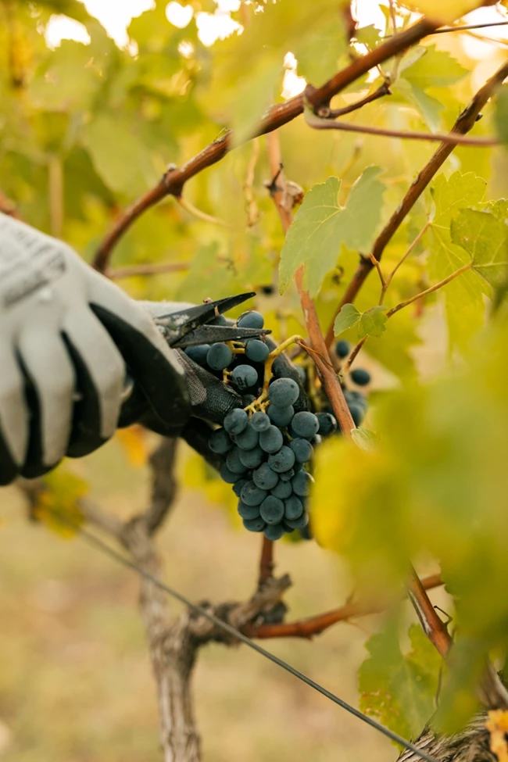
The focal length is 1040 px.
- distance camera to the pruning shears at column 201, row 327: 24in
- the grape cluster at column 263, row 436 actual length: 5in
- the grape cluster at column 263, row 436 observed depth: 23in
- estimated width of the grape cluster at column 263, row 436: 3in
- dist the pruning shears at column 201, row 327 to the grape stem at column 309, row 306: 4in
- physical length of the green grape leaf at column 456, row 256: 4in
